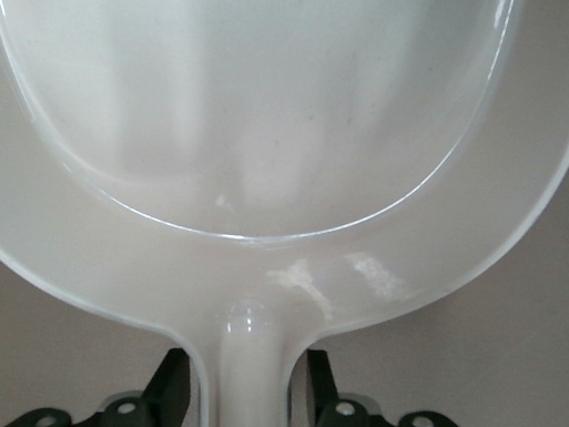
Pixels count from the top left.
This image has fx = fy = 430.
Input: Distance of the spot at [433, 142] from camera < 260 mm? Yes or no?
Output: yes
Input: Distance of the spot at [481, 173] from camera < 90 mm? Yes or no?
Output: no
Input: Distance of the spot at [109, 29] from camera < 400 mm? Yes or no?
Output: yes
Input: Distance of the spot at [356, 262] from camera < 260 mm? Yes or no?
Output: yes
